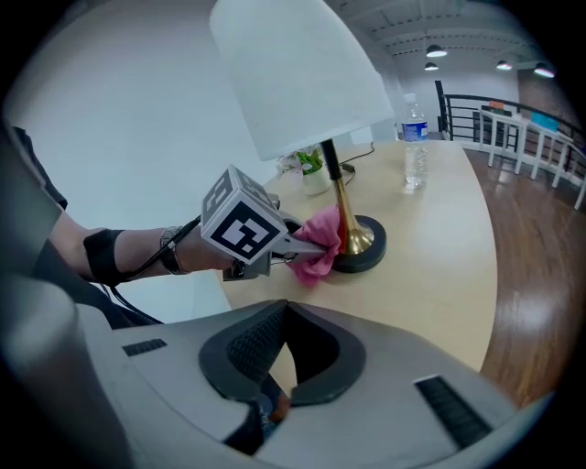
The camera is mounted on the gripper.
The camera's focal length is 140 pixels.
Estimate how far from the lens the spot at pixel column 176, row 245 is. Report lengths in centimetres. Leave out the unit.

14.0

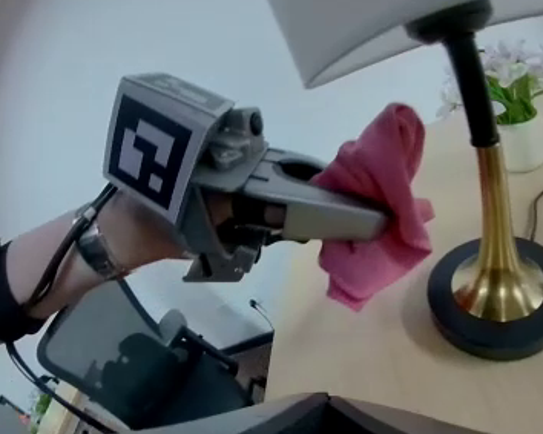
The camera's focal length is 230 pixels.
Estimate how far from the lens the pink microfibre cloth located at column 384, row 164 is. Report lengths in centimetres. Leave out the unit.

13.9

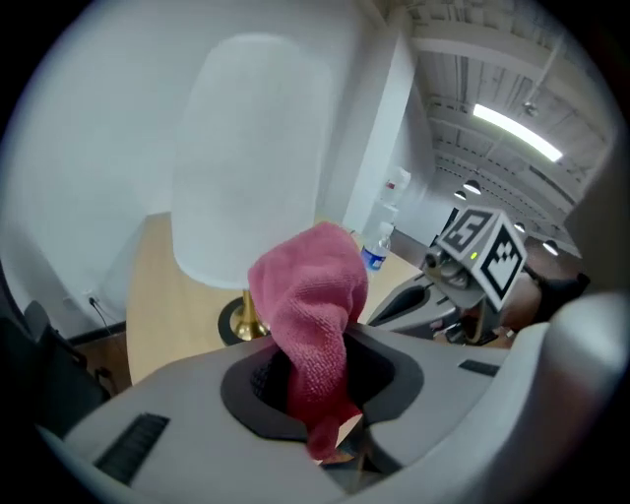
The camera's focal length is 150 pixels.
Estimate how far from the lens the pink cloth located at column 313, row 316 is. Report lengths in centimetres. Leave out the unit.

7.5

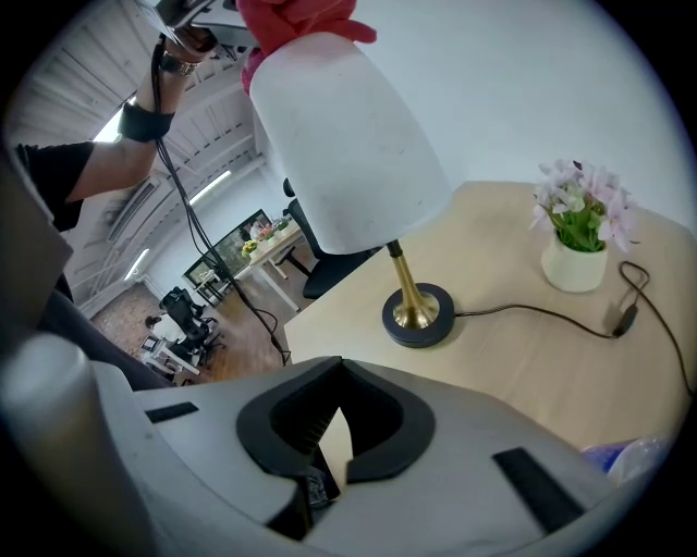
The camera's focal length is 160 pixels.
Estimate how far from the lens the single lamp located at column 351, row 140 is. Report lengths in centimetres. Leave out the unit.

9.2

